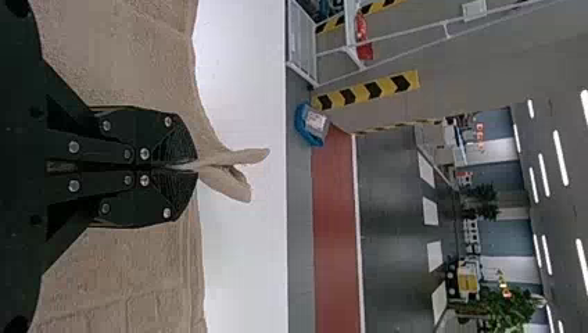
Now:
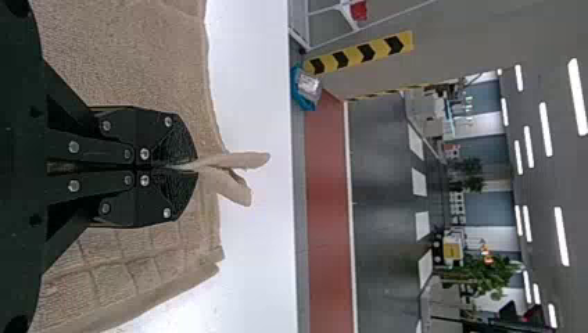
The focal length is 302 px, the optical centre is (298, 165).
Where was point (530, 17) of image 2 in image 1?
[536, 58]
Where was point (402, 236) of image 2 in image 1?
[414, 268]
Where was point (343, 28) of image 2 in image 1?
[350, 68]
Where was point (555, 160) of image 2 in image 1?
[572, 189]
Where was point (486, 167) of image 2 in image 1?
[499, 194]
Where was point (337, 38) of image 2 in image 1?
[344, 76]
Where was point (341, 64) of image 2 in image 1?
[348, 101]
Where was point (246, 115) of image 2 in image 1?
[237, 208]
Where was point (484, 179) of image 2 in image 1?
[498, 207]
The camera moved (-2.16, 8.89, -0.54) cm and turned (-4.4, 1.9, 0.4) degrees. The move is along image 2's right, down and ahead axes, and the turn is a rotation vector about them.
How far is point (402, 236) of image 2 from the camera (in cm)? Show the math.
In image 1: (414, 268)
Lens distortion: small
With the camera's turn undone = (414, 268) rotated by (4.4, -1.9, -0.4) degrees = (401, 241)
Parallax in y = 241 - 236 = 5 px, too small to triangulate
Depth by eye ≈ 496.8 cm
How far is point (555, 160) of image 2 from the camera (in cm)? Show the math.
In image 1: (572, 189)
Lens distortion: small
With the camera's turn undone = (572, 189) rotated by (4.4, -1.9, -0.4) degrees = (554, 164)
Parallax in y = 164 - 160 = 4 px, too small to triangulate
Depth by eye ≈ 647.0 cm
